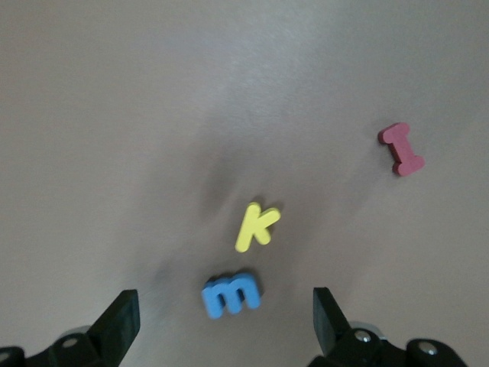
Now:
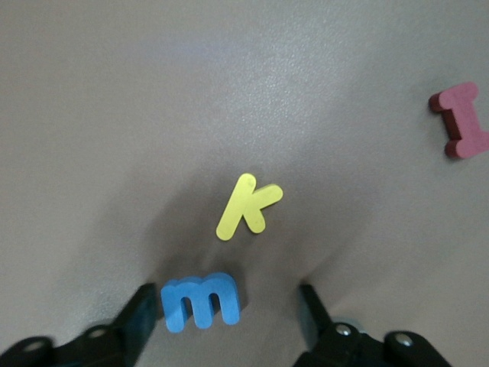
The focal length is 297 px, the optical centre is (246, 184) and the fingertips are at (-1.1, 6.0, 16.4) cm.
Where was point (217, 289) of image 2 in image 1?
[242, 285]
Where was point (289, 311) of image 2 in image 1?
[294, 295]
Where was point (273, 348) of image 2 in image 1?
[284, 320]
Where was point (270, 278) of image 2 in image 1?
[278, 274]
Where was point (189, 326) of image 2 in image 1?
[224, 312]
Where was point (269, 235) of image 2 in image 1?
[273, 244]
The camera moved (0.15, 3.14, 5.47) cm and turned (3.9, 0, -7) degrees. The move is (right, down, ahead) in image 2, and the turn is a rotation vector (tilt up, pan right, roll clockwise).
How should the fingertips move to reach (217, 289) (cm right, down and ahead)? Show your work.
Same point in image 1: (242, 285)
Lens distortion: small
Without the rotation = (242, 285) rotated by (-3.9, 0, 7) degrees = (228, 307)
Shift in y = 307 - 289 = 18 px
Pixels from centre = 307 - 184 = 123 px
Depth = (focal length * move down - pixels from centre * move ahead) / shift = (297 * 3.14 - 123 * 5.47) / 18 = (932.58 - 672.81) / 18 = 259.77 / 18 = 14.4 cm
Right of the camera = (x - centre x) * depth / focal length = (217 - 246) * 14.4 / 297 = -1.4 cm
Down from the camera = (y - centre y) * depth / focal length = (289 - 184) * 14.4 / 297 = 5.1 cm
From the fingertips = (right, down, depth) - fingertips = (-1.4, 5.1, 14.4) - (-1.1, 6.0, 16.4) = (-0.3, -0.9, -2.0) cm
Between the fingers? maybe
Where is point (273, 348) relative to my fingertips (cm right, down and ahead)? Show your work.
Same point in image 1: (284, 320)
Lens distortion: small
Without the rotation = (284, 320) rotated by (-3.9, 0, 7) degrees = (267, 349)
Shift in x = 267 - 273 = -6 px, too small to triangulate
Depth: about 15.0 cm
Right of the camera = (x - centre x) * depth / focal length = (273 - 246) * 15.0 / 297 = 1.4 cm
Down from the camera = (y - centre y) * depth / focal length = (348 - 184) * 15.0 / 297 = 8.3 cm
From the fingertips = (right, down, depth) - fingertips = (1.4, 8.3, 15.0) - (-1.1, 6.0, 16.4) = (2.5, 2.3, -1.4) cm
Between the fingers? no
